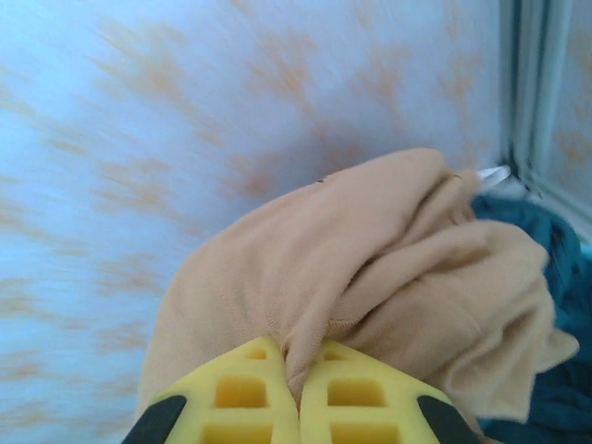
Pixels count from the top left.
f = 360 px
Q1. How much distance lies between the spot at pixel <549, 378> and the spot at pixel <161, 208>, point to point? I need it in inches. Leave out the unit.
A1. 13.7

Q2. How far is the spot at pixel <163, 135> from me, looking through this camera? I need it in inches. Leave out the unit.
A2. 9.9

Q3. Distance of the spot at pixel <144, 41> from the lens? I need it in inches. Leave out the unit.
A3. 8.3

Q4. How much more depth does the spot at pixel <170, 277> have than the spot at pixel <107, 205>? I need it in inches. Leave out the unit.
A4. 3.0

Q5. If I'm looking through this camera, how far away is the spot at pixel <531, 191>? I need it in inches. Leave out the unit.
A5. 18.5

